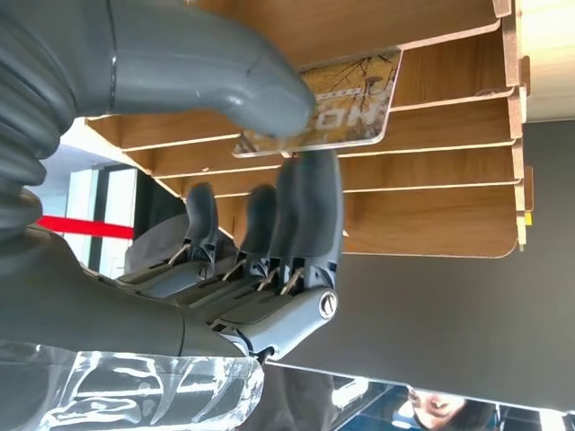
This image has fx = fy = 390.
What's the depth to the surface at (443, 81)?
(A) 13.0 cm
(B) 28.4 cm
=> (A)
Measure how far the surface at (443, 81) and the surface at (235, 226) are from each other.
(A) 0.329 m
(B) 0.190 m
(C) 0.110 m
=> (B)
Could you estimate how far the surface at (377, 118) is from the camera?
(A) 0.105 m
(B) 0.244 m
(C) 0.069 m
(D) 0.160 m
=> (A)
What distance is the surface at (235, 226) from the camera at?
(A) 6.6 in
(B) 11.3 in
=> (B)
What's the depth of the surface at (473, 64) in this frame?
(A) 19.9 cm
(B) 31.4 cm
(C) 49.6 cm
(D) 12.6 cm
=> (D)
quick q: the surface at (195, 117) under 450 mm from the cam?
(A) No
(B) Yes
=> (B)
